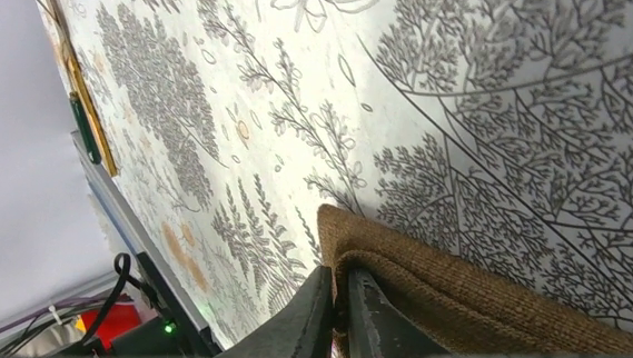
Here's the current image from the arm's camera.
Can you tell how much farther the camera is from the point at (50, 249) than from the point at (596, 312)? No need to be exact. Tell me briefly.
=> by 0.61 metres
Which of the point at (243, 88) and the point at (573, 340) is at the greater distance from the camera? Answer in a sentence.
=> The point at (243, 88) is more distant.
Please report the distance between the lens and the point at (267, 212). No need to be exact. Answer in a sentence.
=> The camera is 0.21 metres from the point at (267, 212).
